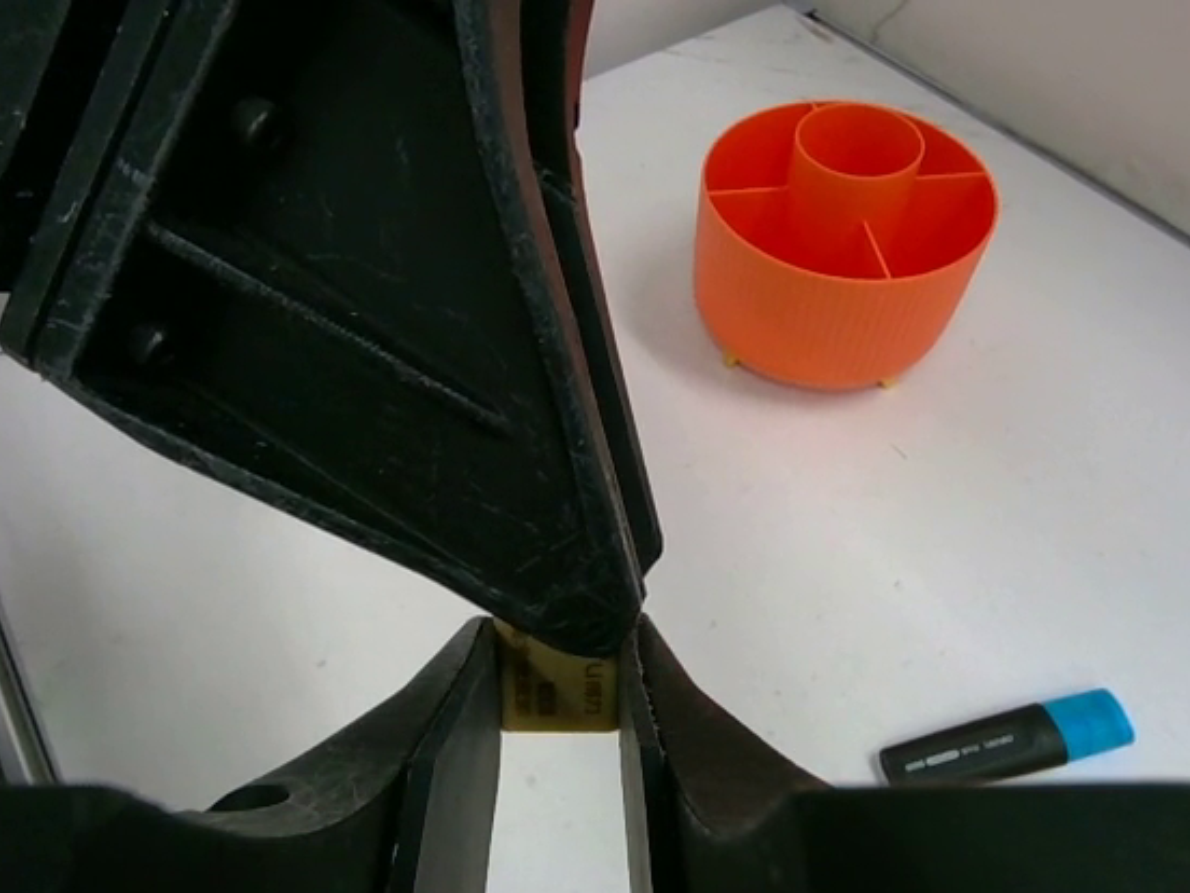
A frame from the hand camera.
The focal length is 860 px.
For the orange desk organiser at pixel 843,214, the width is 13.3 cm.
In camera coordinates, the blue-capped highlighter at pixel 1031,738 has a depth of 35.2 cm.
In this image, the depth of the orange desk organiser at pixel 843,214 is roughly 40.3 cm.
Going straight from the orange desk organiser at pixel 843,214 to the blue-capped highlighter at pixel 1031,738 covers 25.0 cm.
